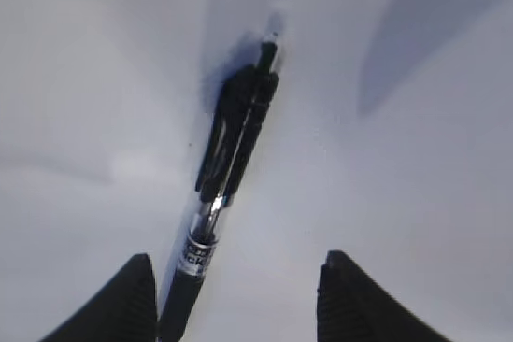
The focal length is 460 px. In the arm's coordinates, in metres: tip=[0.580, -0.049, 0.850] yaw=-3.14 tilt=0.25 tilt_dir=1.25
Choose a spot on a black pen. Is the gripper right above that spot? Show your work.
Black pen: pixel (226, 163)
Where the gripper would land: (241, 172)
Offset right in the image ≈ -0.005 m
Offset up in the image ≈ 0.003 m
Image right, in the arm's axes = (cos(yaw), sin(yaw)) = (cos(-3.14), sin(-3.14)) = (-1.000, -0.002)
Image up, in the arm's axes = (-sin(yaw), cos(yaw)) = (0.002, -1.000)
Move = offset right · image right + offset up · image up = -0.005 · (-1.000, -0.002) + 0.003 · (0.002, -1.000) = (0.005, -0.003) m
New position = tip + move = (0.580, -0.049) + (0.005, -0.003) = (0.585, -0.052) m
Distance to move = √(0.005² + (-0.003)²) = 0.006 m
Lined up (within 0.02 m)? 0.006 < 0.02, so yes
